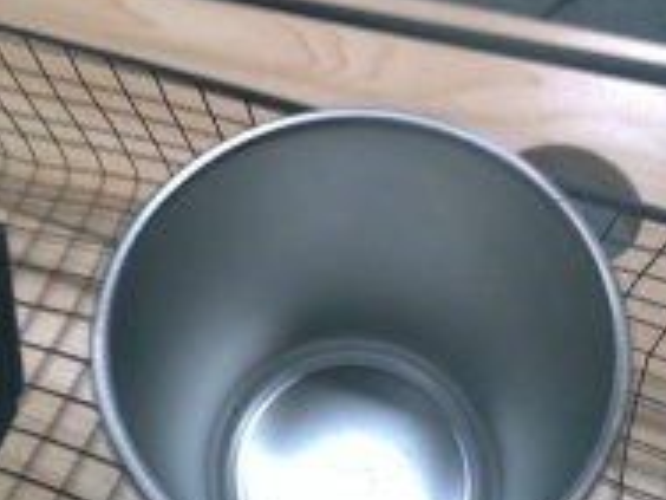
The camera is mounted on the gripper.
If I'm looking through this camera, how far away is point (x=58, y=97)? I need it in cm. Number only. 29.2
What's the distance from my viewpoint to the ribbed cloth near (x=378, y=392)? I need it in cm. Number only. Not in this picture
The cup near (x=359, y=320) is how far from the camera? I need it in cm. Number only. 13.6
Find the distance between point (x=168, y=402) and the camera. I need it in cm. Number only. 11.6
